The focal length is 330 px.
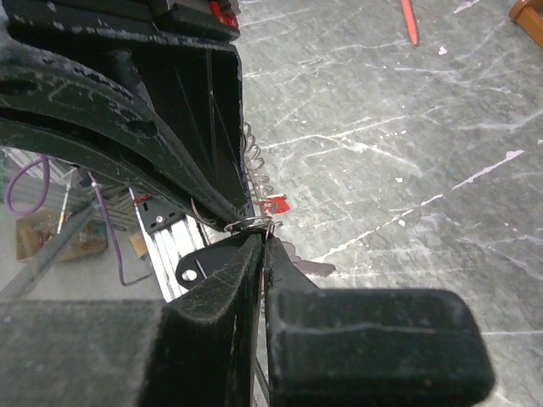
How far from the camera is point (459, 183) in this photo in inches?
16.96

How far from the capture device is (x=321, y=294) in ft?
0.14

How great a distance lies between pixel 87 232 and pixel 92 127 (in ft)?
4.64

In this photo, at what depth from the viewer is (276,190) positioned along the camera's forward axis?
493mm

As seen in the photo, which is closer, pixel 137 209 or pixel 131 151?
pixel 131 151

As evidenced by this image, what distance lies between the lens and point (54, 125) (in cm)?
9.9

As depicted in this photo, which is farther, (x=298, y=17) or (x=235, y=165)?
(x=298, y=17)

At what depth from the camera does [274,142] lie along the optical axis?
1.679 feet

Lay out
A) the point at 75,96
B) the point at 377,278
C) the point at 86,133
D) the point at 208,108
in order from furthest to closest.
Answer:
the point at 377,278 → the point at 208,108 → the point at 86,133 → the point at 75,96

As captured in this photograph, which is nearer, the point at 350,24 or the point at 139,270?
the point at 350,24

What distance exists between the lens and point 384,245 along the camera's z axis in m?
0.44

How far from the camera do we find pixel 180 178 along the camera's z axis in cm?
12.7

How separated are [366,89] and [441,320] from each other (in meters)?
0.50

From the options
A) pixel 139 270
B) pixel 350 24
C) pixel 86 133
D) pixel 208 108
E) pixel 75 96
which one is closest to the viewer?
pixel 75 96

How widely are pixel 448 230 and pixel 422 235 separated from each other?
0.03m

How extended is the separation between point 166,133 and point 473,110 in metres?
0.47

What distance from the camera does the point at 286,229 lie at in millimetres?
475

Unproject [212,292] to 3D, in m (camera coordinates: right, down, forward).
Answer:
(-0.016, 0.023, 0.083)

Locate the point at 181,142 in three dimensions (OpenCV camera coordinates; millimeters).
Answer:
(-33, -20, 115)

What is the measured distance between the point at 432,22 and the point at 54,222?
48.76 inches

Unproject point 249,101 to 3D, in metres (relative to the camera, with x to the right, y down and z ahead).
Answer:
(-0.047, -0.162, 0.540)

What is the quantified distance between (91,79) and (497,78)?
0.52 m

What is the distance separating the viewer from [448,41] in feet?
1.57
